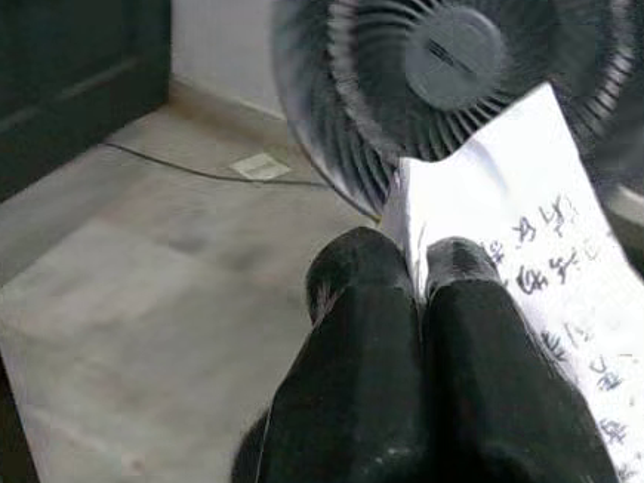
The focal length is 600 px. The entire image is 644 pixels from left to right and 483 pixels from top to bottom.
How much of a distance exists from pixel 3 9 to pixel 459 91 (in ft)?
3.009

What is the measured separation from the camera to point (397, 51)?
37.9cm

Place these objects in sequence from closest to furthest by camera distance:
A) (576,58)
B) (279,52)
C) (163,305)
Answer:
1. (576,58)
2. (279,52)
3. (163,305)

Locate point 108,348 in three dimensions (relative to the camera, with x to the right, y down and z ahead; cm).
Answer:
(-32.6, 16.5, 94.0)

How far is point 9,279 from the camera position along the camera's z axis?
1007 millimetres

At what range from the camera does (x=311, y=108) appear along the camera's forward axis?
41.9 cm

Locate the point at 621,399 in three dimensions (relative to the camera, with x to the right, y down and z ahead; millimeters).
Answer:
(54, 28, 104)

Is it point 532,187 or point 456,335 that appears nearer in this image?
point 456,335

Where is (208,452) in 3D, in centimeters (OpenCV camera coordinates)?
(-15.7, 29.3, 84.5)

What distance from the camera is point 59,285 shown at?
3.320 feet

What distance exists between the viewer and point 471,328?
66 millimetres

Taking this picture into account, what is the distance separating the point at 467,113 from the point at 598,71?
8.0 centimetres

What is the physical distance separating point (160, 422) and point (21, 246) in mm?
427

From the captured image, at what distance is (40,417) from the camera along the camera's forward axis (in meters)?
0.855

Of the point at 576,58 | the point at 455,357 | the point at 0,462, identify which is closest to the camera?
the point at 455,357

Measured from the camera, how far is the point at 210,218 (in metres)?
1.192

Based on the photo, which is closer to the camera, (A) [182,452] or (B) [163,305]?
(A) [182,452]

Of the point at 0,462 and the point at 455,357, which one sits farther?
the point at 0,462

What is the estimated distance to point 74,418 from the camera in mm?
858

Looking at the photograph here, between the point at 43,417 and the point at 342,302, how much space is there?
90.7cm

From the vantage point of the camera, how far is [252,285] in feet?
3.516

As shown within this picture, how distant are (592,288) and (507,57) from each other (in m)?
0.276

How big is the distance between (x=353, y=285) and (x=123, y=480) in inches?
33.13
